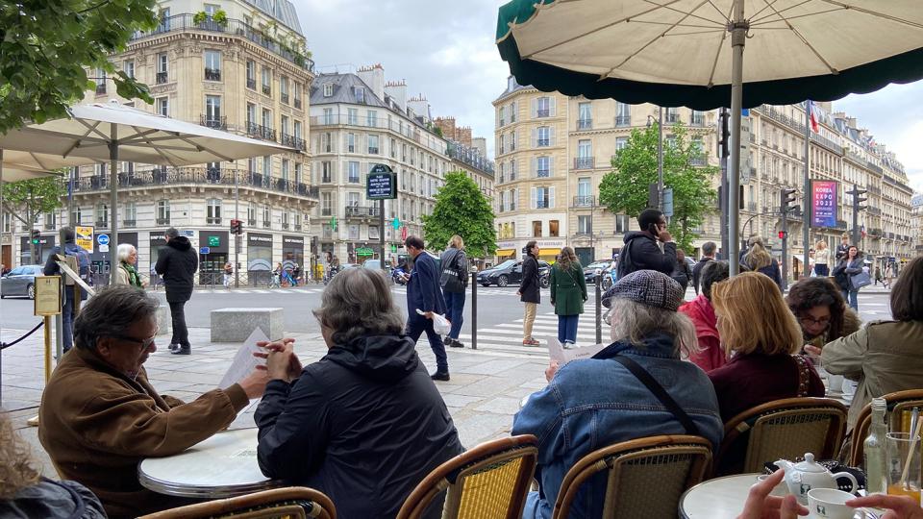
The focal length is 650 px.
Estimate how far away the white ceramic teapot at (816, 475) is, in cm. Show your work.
Edges: (787, 493), (856, 479)
True size ≈ 18.0 cm
Apparent size = √((856 - 787)² + (493 - 479)²) = 70 px
Depth = focal length × true size / apparent size = 650 × 18.0 / 70 = 167.1 cm
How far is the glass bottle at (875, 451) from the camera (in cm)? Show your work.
Edges: (875, 398), (875, 493)
True size ≈ 26.3 cm
Apparent size = 493 - 398 = 95 px
Depth = focal length × true size / apparent size = 650 × 26.3 / 95 = 179.9 cm
